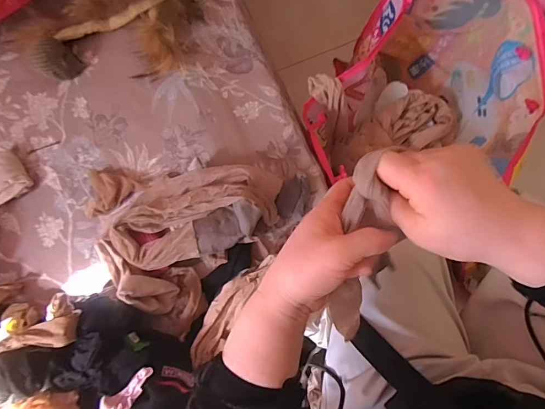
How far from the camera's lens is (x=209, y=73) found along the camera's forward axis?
676 mm

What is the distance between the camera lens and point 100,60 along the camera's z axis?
685mm

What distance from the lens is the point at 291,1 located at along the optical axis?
123.7cm

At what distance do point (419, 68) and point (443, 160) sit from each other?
79.3 centimetres

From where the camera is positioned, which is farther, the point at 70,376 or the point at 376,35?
the point at 376,35

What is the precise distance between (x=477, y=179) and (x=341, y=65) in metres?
0.910

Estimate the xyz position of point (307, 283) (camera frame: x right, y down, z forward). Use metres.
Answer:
(0.026, 0.057, 0.275)

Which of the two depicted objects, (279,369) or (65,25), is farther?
(65,25)

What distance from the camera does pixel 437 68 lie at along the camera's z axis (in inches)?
35.88

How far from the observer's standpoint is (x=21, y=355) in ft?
1.516

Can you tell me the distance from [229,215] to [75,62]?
1.220 ft

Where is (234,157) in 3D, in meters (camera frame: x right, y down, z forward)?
(-0.056, -0.070, 0.629)

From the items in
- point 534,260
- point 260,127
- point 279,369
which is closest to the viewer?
point 534,260

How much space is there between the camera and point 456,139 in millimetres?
835

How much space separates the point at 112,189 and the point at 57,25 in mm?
281

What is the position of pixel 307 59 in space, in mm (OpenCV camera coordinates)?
(106, -400, 1132)

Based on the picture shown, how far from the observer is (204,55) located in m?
0.686

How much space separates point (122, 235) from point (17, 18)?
1.439ft

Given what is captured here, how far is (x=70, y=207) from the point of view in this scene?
0.620 m

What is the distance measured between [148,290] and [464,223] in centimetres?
41.0

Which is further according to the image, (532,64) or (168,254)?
(532,64)

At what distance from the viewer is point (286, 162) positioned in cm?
63.0

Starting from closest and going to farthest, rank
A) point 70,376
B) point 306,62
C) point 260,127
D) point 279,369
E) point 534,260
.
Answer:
point 534,260
point 279,369
point 70,376
point 260,127
point 306,62
